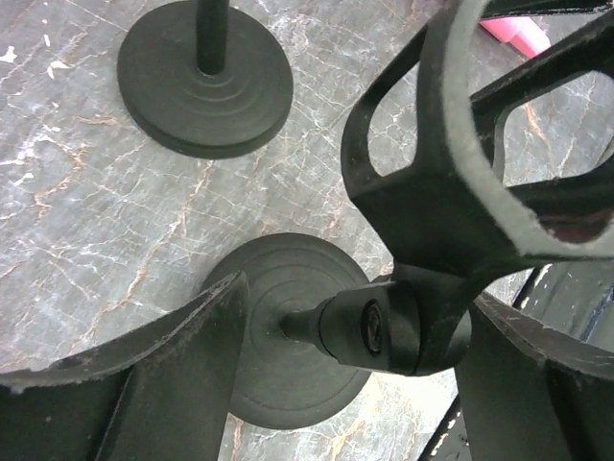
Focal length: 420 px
(1) Does the camera see the spot at (208,103) at a greater distance than the empty clip at (475,192)? Reply YES or NO.
Solution: YES
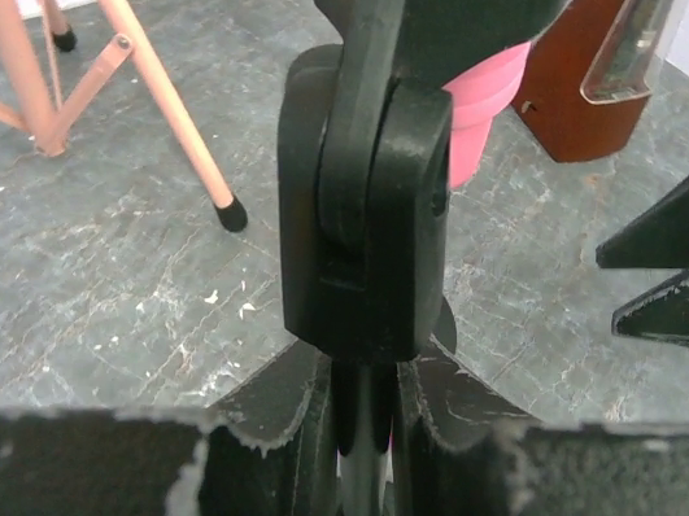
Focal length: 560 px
(2) Does the camera see the clip at (374,226) at a greater distance than the spot at (479,221)? Reply YES or NO.
Solution: NO
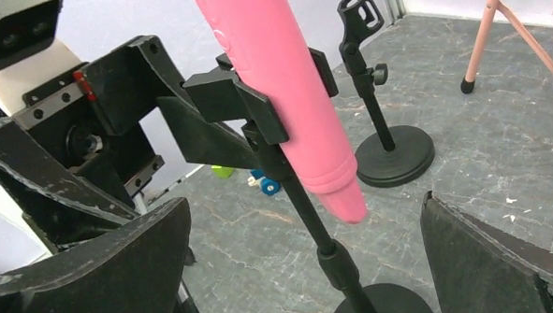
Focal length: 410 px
(3) Does the camera see the microphone at (261,54) at a greater distance than the clip at (352,19)? Reply YES or NO.
Solution: NO
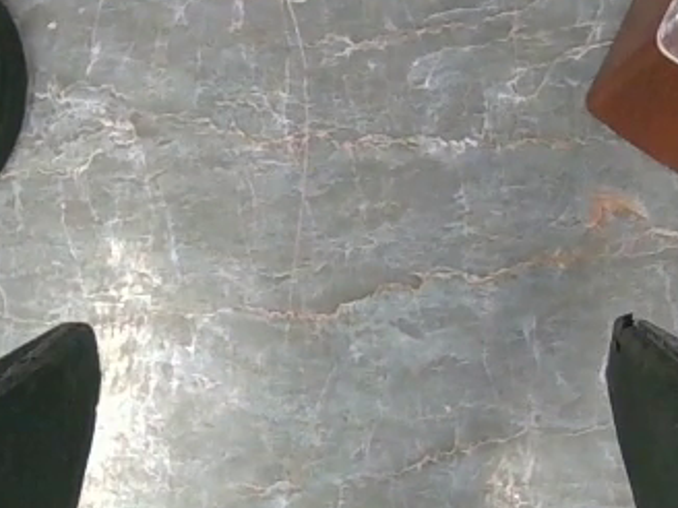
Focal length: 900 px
(4) Does the camera see the spot at (321,69) at a greater distance than the spot at (13,374)? Reply YES or NO.
Solution: YES
